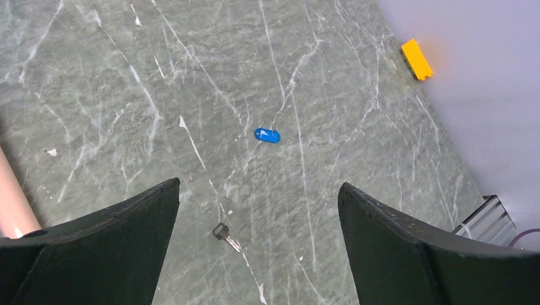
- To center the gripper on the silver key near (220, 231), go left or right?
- Left!
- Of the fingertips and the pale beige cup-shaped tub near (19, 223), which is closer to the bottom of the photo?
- The pale beige cup-shaped tub near (19, 223) is nearer the bottom of the photo than the fingertips.
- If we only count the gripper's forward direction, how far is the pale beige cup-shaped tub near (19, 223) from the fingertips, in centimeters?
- 5.2 cm more.
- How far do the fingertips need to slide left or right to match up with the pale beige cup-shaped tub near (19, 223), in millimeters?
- Roughly 284 mm left for the pale beige cup-shaped tub near (19, 223).
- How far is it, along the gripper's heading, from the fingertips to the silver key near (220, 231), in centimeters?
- 9.2 cm ahead.
